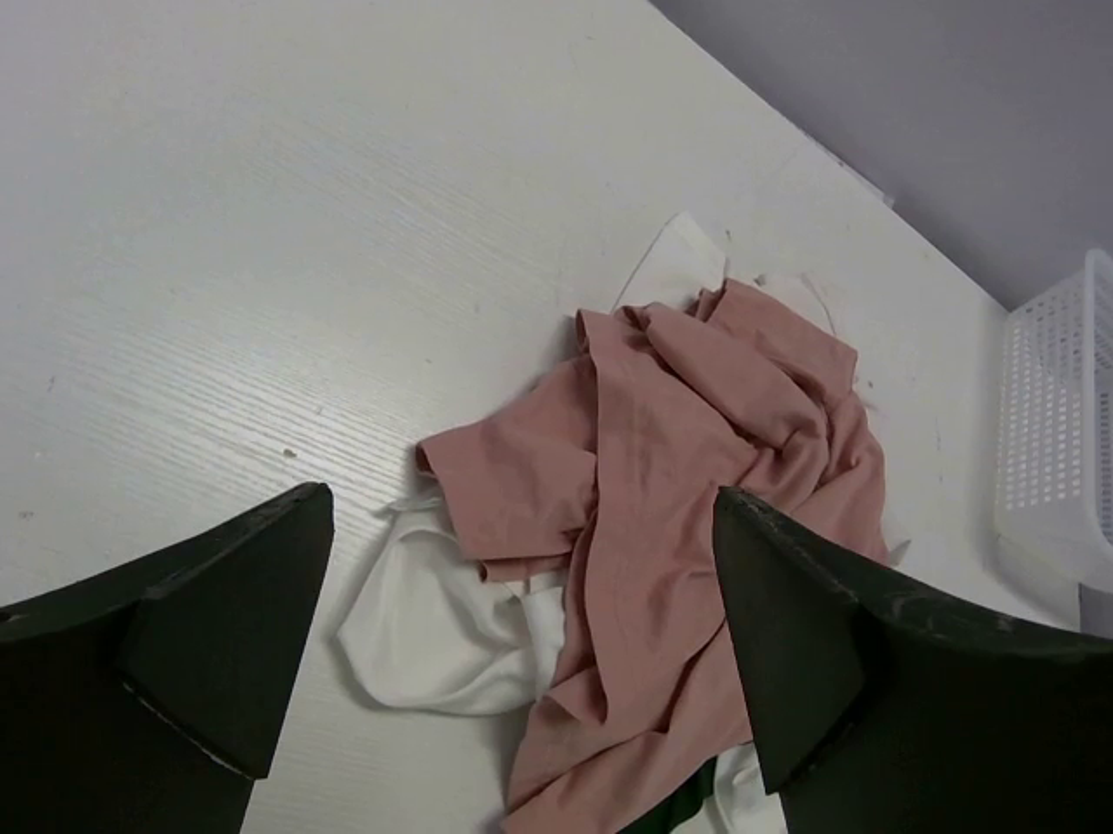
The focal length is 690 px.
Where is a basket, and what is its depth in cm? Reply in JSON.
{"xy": [1053, 508], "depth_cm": 64.2}
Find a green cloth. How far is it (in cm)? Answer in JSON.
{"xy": [693, 798], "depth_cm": 44.9}
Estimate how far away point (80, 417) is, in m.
0.330
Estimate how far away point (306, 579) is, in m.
0.136
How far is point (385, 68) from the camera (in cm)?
45.1
